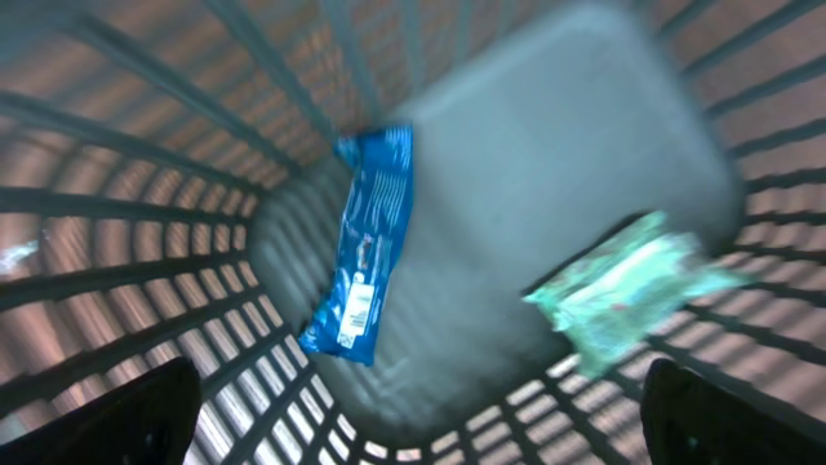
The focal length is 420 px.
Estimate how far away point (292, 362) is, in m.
0.30
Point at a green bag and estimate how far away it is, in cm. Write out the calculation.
Pixel: (607, 301)
Edges: (606, 241), (659, 324)
Size in the image = sqrt((659 - 606)^2 + (324 - 241)^2) = 98 px
Physical size: about 7.3 cm
Distance from the camera = focal length * physical size / size in the image = 420 * 7.3 / 98 = 31.3 cm
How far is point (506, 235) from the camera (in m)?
0.34
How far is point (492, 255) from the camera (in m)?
0.34
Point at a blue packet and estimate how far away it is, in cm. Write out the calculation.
Pixel: (340, 335)
Edges: (339, 355), (383, 129)
Size in the image = sqrt((383 - 339)^2 + (355 - 129)^2) = 230 px
Physical size: about 17.3 cm
Distance from the camera = focal length * physical size / size in the image = 420 * 17.3 / 230 = 31.6 cm
